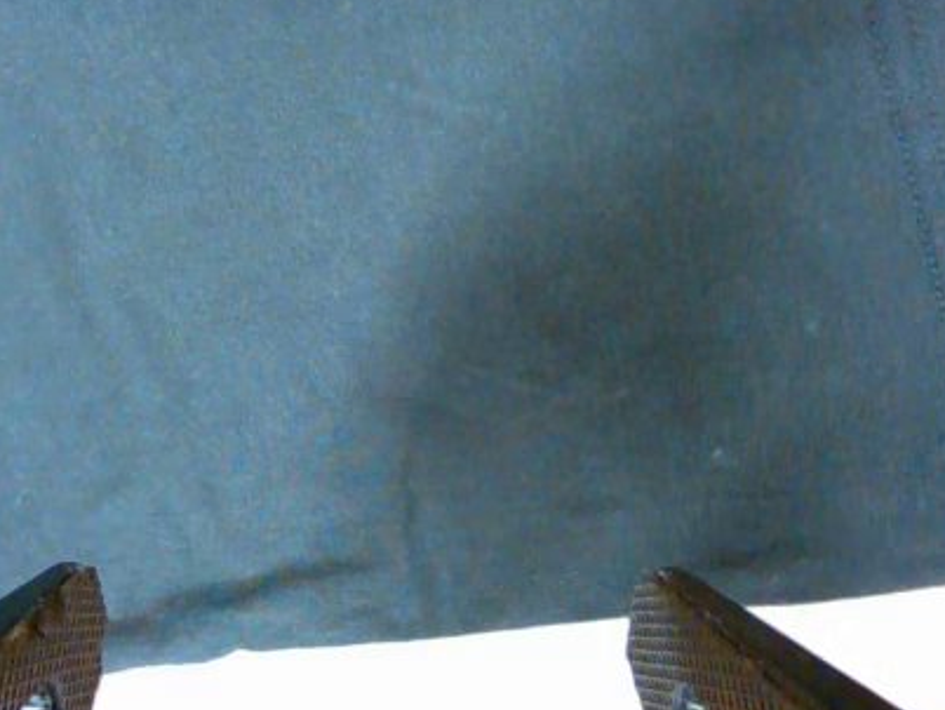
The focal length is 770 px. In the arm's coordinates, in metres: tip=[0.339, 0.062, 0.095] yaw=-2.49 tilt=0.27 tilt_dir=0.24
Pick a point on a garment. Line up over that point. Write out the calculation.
Garment: at (374, 271)
Where the gripper would land: (468, 341)
Offset right in the image ≈ -0.023 m
Offset up in the image ≈ 0.015 m
Image right, in the arm's axes = (cos(yaw), sin(yaw)) = (cos(-2.49), sin(-2.49)) = (-0.795, -0.606)
Image up, in the arm's axes = (-sin(yaw), cos(yaw)) = (0.606, -0.795)
Move = offset right · image right + offset up · image up = -0.023 · (-0.795, -0.606) + 0.015 · (0.606, -0.795) = (0.027, 0.002) m
New position = tip + move = (0.339, 0.062) + (0.027, 0.002) = (0.366, 0.064) m
Distance to move = √(0.027² + 0.002²) = 0.027 m
Lined up already (within 0.02 m)? 0.027 ≥ 0.02, so no
